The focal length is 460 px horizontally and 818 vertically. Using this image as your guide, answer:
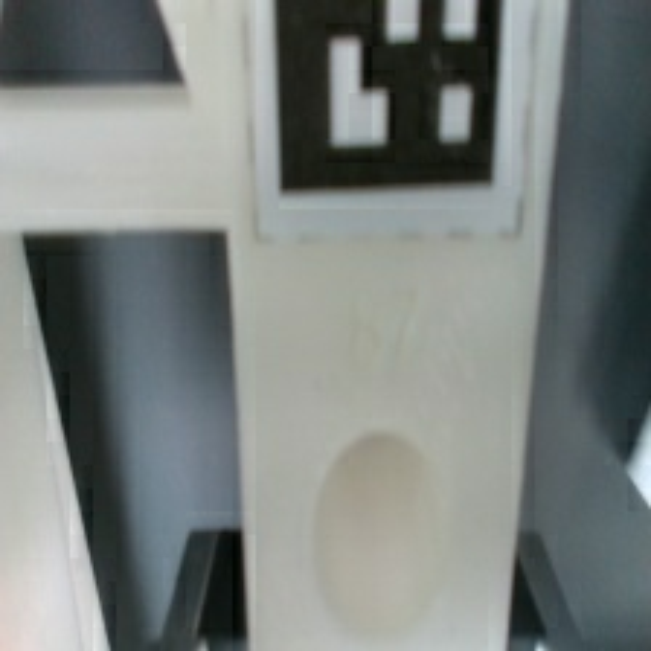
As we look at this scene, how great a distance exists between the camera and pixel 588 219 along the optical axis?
5.33 inches

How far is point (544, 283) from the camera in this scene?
14.0 cm

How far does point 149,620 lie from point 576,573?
0.153 m

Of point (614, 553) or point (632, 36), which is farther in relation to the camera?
point (614, 553)

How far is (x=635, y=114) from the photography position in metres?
0.129

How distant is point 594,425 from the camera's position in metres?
0.151

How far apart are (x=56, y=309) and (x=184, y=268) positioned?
0.039 metres

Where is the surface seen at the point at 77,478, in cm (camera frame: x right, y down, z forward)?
(-8.2, 2.9, 14.9)

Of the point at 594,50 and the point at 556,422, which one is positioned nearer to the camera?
the point at 594,50

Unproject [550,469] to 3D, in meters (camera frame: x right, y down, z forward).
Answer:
(0.074, 0.028, 0.155)

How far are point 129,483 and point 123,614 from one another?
3.2 centimetres

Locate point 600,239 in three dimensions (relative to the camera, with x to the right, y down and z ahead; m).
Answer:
(0.080, -0.013, 0.137)

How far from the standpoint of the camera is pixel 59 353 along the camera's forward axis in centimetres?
14.1

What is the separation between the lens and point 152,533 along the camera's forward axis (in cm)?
15.7

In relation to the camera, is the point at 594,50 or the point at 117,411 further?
the point at 117,411

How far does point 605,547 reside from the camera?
0.162m

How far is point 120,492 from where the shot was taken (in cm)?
15.3

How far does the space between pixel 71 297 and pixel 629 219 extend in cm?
16.6

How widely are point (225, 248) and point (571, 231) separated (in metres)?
0.102

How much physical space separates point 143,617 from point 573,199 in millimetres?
162

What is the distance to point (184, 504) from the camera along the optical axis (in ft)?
0.509
